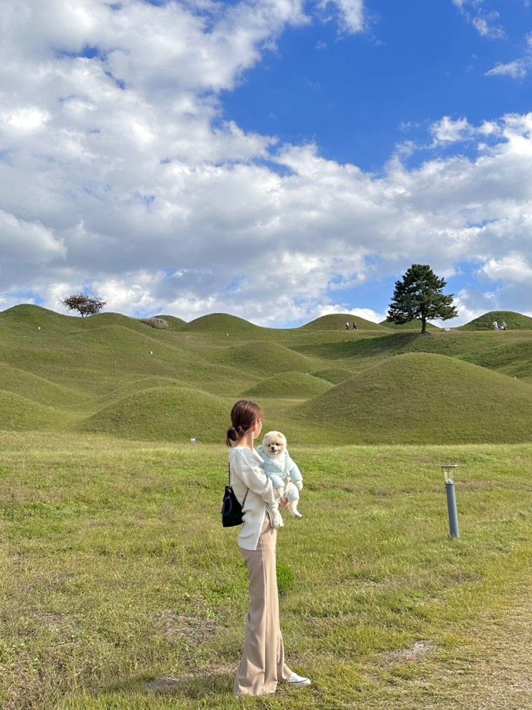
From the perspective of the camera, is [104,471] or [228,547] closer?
[228,547]

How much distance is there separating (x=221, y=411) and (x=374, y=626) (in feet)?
113

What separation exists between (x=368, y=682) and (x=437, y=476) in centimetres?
1560

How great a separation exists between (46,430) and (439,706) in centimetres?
3383

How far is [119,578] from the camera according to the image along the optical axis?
904cm

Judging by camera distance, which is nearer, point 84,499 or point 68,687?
point 68,687

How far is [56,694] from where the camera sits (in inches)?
217

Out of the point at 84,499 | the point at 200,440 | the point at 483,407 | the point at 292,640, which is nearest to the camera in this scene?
the point at 292,640

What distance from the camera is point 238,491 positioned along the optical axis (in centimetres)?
536

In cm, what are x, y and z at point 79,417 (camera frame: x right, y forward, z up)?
(-1492, 4459, -497)

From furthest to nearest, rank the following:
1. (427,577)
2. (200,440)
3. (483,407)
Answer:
(483,407), (200,440), (427,577)

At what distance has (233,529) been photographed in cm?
1262

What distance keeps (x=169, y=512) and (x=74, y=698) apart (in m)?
8.99

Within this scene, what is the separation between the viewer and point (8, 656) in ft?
19.8

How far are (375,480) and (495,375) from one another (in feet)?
120

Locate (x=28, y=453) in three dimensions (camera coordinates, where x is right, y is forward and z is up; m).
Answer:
(-8.94, 21.00, -3.71)

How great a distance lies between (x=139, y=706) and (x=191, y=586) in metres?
3.74

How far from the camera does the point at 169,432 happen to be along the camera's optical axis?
36.2 meters

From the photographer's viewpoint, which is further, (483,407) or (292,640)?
(483,407)

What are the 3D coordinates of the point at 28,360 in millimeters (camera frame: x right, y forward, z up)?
(-33328, 78312, -803)

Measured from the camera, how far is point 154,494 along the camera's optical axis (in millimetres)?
15883

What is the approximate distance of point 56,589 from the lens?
8539 mm

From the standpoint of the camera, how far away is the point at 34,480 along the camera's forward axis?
1602 centimetres
